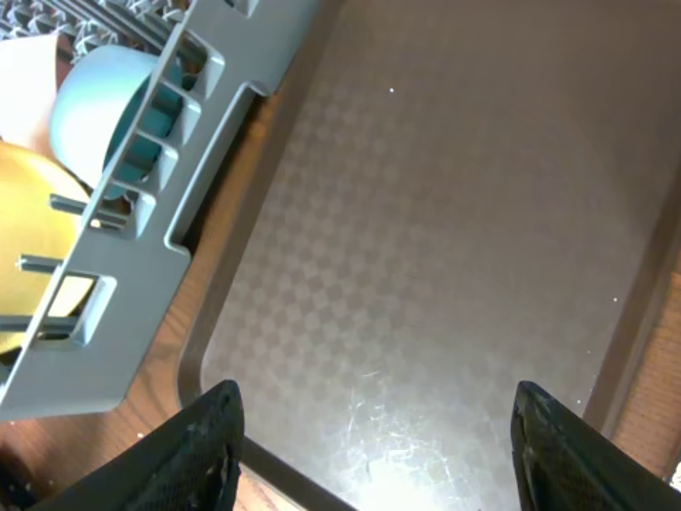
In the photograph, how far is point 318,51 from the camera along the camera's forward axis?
1.261 ft

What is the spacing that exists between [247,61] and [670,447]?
1.254 ft

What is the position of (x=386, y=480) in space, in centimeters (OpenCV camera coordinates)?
(3.1, 14.7, 30.0)

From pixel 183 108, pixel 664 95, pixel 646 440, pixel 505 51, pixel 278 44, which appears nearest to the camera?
pixel 646 440

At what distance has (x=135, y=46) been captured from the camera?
48.1 centimetres

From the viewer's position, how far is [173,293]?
41.6 centimetres

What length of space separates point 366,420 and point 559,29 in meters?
0.294

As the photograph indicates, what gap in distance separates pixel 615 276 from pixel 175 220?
32.0 cm

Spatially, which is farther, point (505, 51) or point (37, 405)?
point (37, 405)

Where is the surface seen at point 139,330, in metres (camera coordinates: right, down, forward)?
(-0.172, 0.064, 0.409)

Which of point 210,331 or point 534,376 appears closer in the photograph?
point 534,376

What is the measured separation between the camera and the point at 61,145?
1.123 feet

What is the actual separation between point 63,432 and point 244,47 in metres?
0.391

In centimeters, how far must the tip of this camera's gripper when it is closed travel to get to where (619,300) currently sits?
22.3

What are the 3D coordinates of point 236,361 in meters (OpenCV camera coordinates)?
(-0.082, 0.084, 0.371)

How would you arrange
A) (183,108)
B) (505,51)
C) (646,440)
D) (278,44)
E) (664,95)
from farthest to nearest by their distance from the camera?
(278,44), (183,108), (505,51), (664,95), (646,440)

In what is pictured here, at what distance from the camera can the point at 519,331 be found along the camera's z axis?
27.7 cm

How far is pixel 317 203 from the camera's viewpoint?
36.0cm

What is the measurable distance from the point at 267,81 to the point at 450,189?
186mm

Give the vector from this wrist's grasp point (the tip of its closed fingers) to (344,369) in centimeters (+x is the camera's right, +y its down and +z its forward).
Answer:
(-0.3, 4.6, 23.2)

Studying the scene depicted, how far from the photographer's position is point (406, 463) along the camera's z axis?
0.296 m

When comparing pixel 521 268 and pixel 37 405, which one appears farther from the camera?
pixel 37 405

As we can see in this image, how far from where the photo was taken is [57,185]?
14.84 inches

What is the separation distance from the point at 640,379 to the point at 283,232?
26.2 cm

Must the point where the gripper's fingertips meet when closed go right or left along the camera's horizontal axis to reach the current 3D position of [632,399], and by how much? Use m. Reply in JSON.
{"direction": "right", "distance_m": 0.156}

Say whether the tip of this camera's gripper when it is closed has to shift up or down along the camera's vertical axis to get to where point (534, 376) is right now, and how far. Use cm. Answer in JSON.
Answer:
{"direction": "down", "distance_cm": 3.9}

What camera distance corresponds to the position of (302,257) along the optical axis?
14.08 inches
